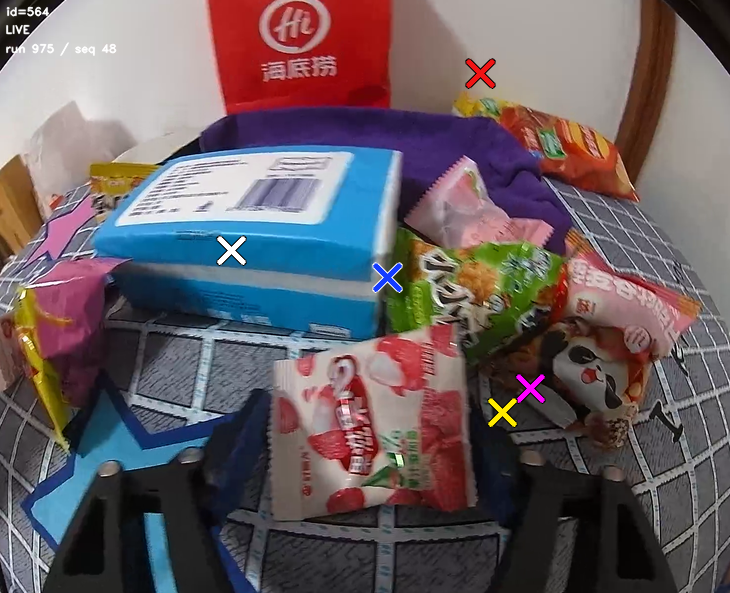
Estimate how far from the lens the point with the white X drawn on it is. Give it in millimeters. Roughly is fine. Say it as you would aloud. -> One hundred six millimetres.
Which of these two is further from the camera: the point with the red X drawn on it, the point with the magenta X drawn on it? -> The point with the red X drawn on it.
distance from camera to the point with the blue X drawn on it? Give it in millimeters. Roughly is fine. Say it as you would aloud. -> One hundred twelve millimetres.
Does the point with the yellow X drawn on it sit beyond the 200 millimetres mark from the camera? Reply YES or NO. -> NO.
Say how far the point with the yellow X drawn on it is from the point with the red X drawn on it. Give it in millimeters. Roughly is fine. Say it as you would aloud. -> Four hundred ninety-five millimetres.
